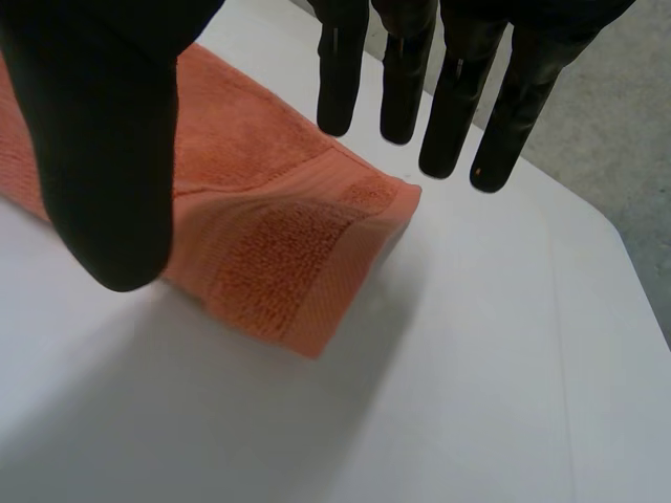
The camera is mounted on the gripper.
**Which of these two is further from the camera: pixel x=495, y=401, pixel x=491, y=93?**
pixel x=491, y=93

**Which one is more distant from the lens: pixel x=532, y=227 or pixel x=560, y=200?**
pixel x=560, y=200

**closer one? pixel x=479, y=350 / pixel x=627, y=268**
pixel x=479, y=350

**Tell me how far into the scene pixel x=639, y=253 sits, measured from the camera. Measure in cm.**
61.3 centimetres

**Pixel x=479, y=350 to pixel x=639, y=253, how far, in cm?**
55.2 centimetres

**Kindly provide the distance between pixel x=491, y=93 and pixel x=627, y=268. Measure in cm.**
29.3 centimetres

